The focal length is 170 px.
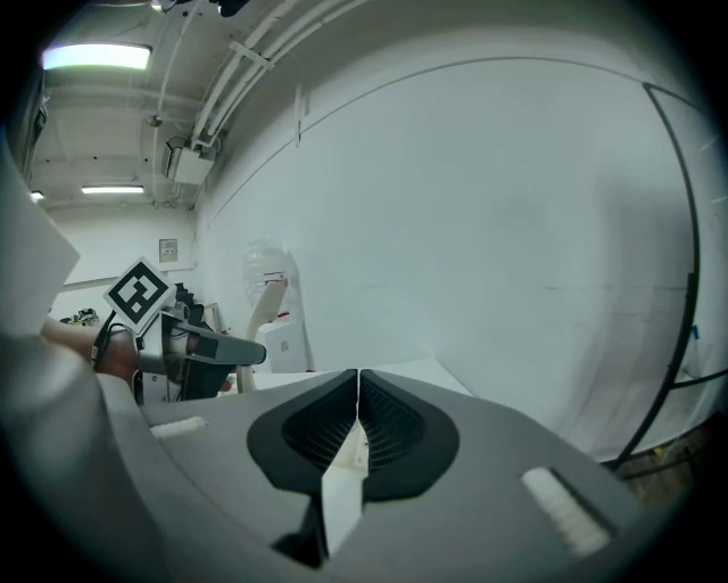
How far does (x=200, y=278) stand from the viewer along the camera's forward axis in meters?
2.993

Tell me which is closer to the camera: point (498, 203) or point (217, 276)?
point (498, 203)

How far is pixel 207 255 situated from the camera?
242.4cm

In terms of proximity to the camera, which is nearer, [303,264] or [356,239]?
[356,239]

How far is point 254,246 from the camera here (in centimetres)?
91.1

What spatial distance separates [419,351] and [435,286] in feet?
0.948

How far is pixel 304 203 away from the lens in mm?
956

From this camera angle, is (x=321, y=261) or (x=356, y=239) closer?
(x=356, y=239)

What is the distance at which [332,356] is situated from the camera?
985 millimetres

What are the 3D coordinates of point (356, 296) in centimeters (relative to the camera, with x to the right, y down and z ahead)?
(-2.3, 4.9, 83.7)

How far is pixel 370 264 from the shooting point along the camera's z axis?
0.774 m

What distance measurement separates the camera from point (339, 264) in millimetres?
867

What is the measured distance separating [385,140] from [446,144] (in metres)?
0.280

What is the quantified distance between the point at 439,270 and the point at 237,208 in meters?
2.024

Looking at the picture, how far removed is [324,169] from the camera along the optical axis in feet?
2.774

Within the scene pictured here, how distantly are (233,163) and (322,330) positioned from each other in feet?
7.696

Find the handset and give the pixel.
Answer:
(266, 308)

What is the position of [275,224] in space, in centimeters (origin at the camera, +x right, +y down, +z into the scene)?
(-61.8, -44.7, 113.6)
